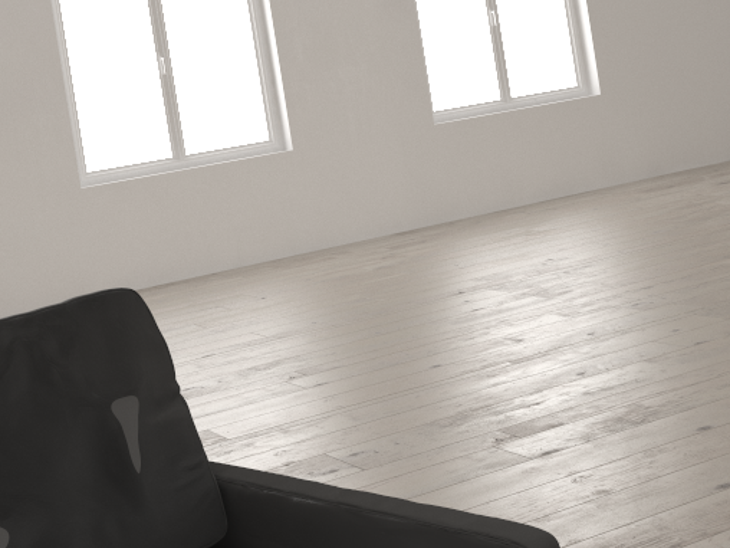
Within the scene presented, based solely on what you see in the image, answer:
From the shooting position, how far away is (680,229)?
28.2 ft

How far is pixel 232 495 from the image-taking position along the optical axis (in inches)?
95.3

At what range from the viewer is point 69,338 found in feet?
7.61

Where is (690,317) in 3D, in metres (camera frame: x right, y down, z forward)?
(1.45, 0.18, 5.98)

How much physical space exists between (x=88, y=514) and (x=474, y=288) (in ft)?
17.7

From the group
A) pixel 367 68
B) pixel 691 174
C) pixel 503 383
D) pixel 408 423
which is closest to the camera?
pixel 408 423

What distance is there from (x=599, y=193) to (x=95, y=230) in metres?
4.46

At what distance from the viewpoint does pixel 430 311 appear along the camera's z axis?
6.99 m

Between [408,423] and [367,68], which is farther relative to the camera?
[367,68]

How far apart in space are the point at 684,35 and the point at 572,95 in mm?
1329

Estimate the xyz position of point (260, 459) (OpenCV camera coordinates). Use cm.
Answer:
(-38, 66, 466)

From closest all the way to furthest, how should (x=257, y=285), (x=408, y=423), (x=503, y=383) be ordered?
(x=408, y=423) → (x=503, y=383) → (x=257, y=285)

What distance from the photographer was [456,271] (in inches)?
323

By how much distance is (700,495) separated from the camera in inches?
148

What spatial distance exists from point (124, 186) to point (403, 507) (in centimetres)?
756

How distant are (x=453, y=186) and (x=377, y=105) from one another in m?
0.99

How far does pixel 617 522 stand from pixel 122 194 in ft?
21.1

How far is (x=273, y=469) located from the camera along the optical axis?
178 inches

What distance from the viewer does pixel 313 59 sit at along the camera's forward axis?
10.1m

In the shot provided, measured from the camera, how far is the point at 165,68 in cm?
961

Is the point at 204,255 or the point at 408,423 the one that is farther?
the point at 204,255

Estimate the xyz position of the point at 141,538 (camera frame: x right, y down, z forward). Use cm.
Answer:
(-39, 46, 227)

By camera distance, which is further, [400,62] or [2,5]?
[400,62]
